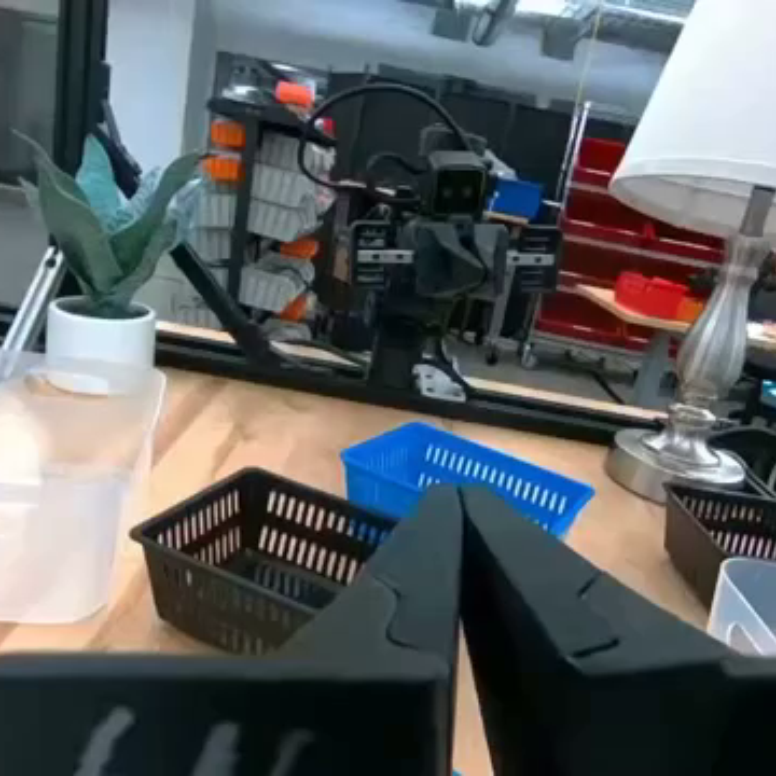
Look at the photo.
1. what's the forward distance to the blue basket at (419, 455) from the fingertips along the tool axis
Use meters. Round it. Digits only.
0.40
2. Would the gripper still be short of the black basket at (261, 546) after advancing 0.4 m in the direction it points?
no
3. For alignment with the black basket at (261, 546), how much vertical motion in the tool frame does the gripper need, in meters? Round it. Digits only. Count down as positive.
0.18
4. Give the horizontal offset in the image from the fingertips to the black basket at (261, 546). Use meters. Round it. Digits only. Positive means left.
0.09
